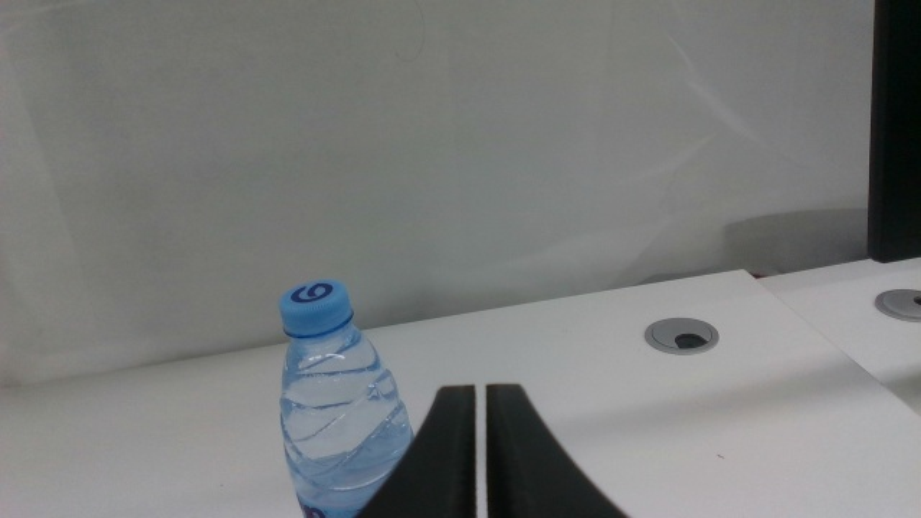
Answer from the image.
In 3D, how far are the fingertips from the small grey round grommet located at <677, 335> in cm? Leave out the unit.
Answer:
45.0
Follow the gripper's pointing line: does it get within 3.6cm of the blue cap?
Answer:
No.
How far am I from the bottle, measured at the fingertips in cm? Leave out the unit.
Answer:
18.3
